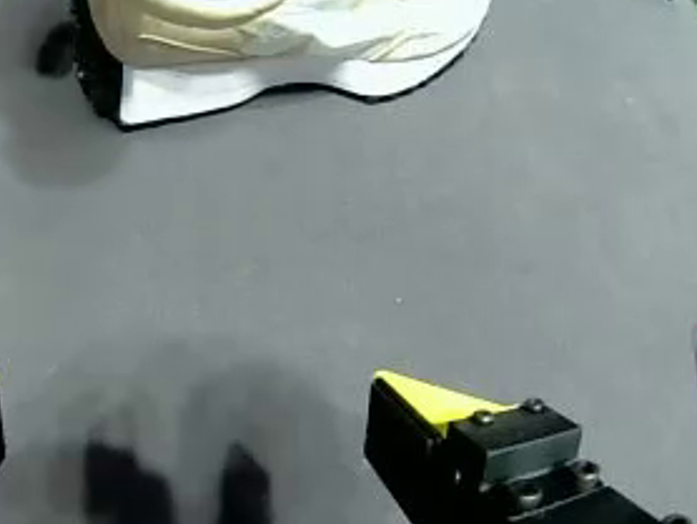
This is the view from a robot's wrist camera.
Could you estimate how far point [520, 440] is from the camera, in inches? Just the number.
3.2
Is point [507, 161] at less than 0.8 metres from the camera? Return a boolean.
True
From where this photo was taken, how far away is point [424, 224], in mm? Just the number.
302
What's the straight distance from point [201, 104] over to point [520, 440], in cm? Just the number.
25.4
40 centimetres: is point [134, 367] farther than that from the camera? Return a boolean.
False
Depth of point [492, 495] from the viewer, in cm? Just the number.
7.7
